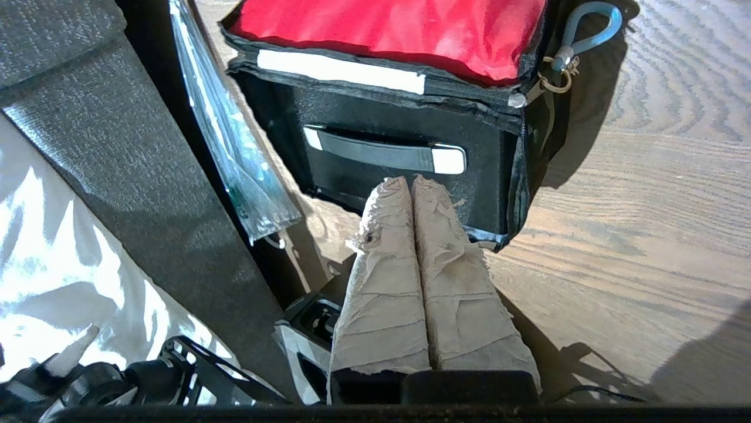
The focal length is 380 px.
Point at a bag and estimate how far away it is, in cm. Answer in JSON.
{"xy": [368, 113], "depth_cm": 33.8}
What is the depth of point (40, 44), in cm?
51.9
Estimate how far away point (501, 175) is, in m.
0.298
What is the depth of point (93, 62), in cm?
60.2
